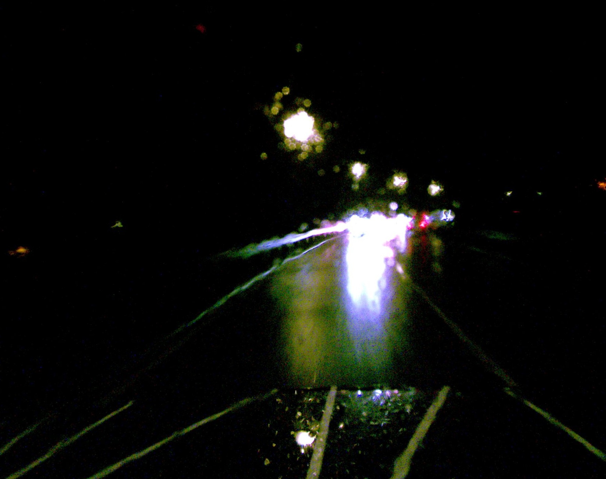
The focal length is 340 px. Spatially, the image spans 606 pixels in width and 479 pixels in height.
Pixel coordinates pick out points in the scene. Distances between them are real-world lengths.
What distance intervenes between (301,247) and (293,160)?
525cm

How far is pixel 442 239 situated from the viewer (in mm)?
21408

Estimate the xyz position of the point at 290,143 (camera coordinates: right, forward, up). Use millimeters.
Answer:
(-701, 18566, 5356)

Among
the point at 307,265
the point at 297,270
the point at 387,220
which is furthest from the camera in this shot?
the point at 387,220

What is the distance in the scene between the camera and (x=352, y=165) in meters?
43.2

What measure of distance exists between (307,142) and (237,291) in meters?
14.3

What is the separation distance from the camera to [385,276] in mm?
9417

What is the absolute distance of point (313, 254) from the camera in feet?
50.7

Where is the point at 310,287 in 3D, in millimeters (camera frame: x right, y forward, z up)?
(197, 8202, -1148)

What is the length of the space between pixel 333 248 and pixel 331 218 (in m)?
38.8

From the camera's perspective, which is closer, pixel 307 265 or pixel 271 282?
pixel 271 282

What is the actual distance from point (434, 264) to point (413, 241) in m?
16.0

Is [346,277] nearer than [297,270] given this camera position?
Yes

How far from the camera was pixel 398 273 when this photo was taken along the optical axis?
9.54 m

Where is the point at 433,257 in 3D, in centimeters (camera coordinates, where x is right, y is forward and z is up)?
(517, 1294, -72)

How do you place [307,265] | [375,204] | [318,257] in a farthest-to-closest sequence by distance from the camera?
[375,204] → [318,257] → [307,265]

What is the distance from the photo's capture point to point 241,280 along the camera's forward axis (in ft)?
29.2

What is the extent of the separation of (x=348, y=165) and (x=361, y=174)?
7.40 feet

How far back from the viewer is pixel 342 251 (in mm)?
16178

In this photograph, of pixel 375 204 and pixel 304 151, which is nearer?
pixel 304 151

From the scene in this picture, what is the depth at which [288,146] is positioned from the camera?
60.8ft

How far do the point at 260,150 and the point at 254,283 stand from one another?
41.2 ft

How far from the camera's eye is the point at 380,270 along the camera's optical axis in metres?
10.3
